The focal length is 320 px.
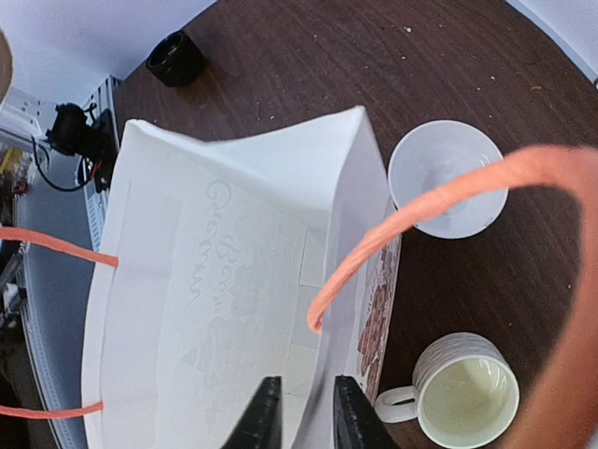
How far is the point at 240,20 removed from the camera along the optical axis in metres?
0.496

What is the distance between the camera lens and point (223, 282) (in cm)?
21.5

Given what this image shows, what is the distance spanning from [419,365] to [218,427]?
0.197m

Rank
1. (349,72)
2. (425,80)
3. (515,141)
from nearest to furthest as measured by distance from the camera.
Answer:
(515,141) → (425,80) → (349,72)

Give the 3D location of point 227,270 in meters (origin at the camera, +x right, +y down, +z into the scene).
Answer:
(-0.054, 0.034, 0.218)

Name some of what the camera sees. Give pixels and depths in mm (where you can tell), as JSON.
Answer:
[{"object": "ceramic mug", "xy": [467, 398], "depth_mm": 271}, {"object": "white bowl", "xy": [447, 178]}, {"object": "orange handle", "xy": [419, 216]}]

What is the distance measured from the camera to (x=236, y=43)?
48.3 cm

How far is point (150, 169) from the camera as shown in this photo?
0.149m

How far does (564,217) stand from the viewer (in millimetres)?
274

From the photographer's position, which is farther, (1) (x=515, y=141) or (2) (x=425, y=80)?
(2) (x=425, y=80)

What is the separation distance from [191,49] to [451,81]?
40.8 cm

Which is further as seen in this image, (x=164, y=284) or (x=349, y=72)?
(x=349, y=72)

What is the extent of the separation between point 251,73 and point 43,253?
65.0 centimetres

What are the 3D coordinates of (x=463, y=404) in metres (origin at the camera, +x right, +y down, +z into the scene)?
(0.170, 0.194, 0.269)

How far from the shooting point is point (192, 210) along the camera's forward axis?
17.9cm

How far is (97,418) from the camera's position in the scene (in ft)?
0.377

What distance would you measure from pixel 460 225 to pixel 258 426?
0.267m

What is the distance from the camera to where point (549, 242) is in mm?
277
